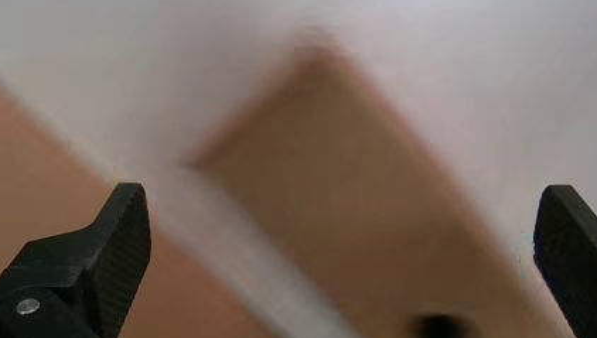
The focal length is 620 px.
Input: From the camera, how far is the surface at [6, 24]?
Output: 39.1 centimetres.
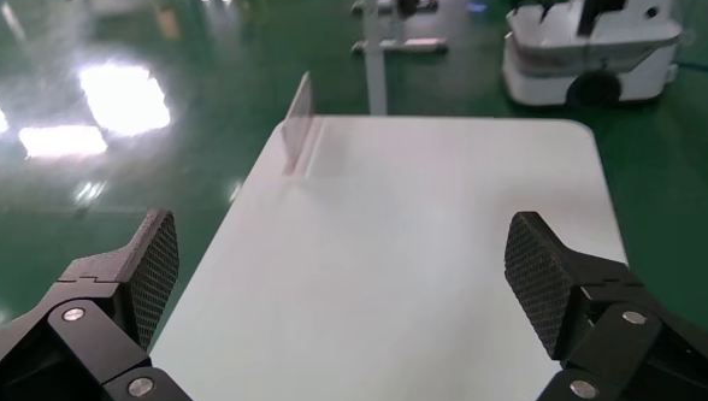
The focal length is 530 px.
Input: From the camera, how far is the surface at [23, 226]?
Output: 202.0 centimetres.
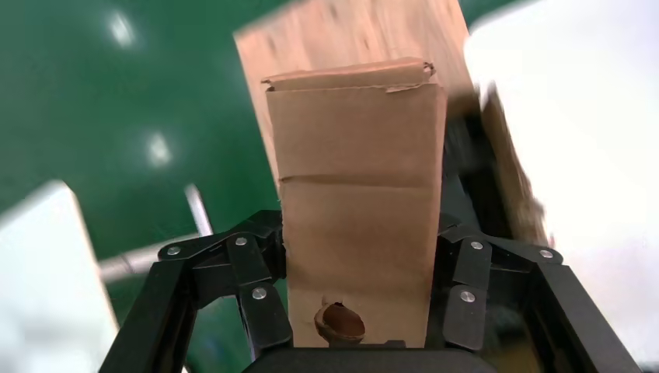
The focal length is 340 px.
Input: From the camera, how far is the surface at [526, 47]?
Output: 51.4 centimetres.
